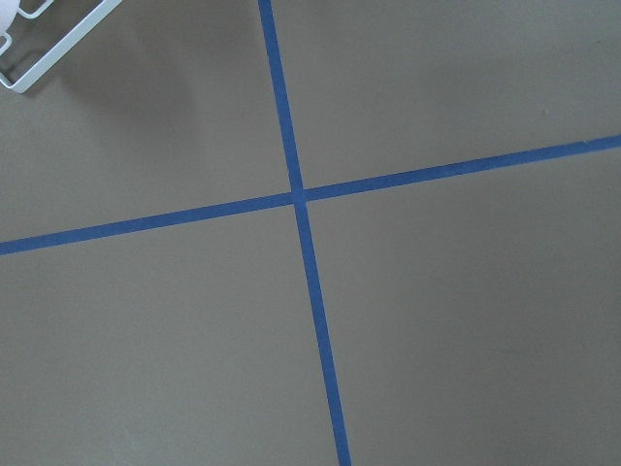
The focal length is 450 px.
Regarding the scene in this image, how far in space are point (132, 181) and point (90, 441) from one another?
0.709 feet

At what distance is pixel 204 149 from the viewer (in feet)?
1.184

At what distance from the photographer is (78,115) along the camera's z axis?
14.18 inches

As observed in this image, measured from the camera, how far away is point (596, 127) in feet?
1.179

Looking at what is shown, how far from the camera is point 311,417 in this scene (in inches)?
14.49

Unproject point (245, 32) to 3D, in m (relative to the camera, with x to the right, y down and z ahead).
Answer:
(-0.052, -0.161, 0.358)

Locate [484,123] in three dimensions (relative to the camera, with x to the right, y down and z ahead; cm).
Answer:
(13.8, -8.9, 36.0)

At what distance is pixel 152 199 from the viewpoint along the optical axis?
36.2 centimetres

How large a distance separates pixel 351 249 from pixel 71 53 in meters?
0.273

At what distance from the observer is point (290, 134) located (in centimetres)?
36.0

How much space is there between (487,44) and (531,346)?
0.245 metres

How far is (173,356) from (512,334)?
0.276 meters

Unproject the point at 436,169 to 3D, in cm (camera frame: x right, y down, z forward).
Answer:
(10.0, -5.3, 36.1)

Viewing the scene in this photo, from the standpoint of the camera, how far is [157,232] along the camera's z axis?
14.31 inches

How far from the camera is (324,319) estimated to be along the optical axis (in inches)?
14.38

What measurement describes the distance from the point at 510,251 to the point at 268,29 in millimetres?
263

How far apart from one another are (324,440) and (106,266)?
227 mm

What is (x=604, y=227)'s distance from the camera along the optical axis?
362 mm
